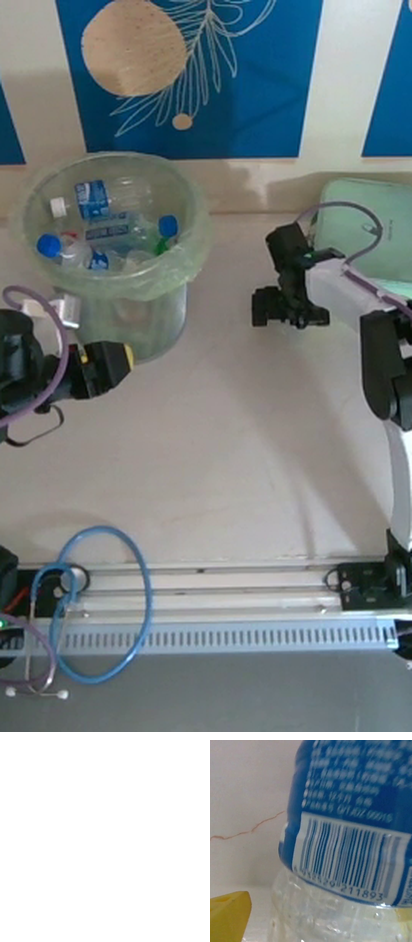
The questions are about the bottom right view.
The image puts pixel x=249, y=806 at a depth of 10 centimetres.
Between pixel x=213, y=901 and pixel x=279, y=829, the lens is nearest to pixel x=213, y=901.
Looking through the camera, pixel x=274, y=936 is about 11 centimetres away.
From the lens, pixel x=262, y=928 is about 11 centimetres away.
